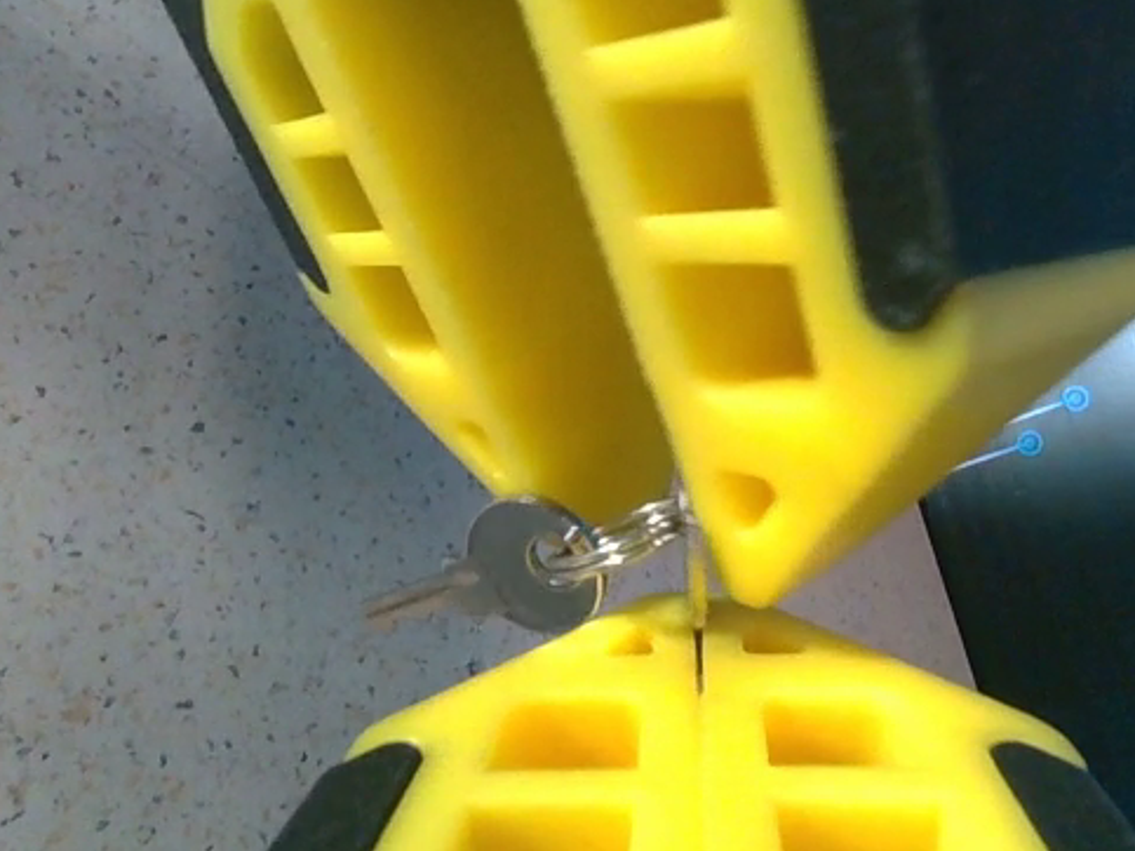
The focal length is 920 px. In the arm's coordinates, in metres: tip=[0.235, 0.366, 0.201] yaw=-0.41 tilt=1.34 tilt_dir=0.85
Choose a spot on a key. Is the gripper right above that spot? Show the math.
Key: pixel (499, 579)
Spot straight below the gripper: below the image
Gap right in the image ≈ -0.019 m
Gap up in the image ≈ 0.003 m
Image right, in the arm's axes = (cos(yaw), sin(yaw)) = (cos(-0.41), sin(-0.41)) = (0.917, -0.399)
Image up, in the arm's axes = (-sin(yaw), cos(yaw)) = (0.399, 0.917)
Move = gap right * image right + gap up * image up = -0.019 * (0.917, -0.399) + 0.003 * (0.399, 0.917) = (-0.016, 0.010) m
Goal = tip + move = (0.235, 0.366) + (-0.016, 0.010) = (0.219, 0.376) m
Distance to move = sqrt((-0.016)^2 + 0.010^2) = 0.019 m
Lined up (within 0.02 m)? 0.019 < 0.02, so yes
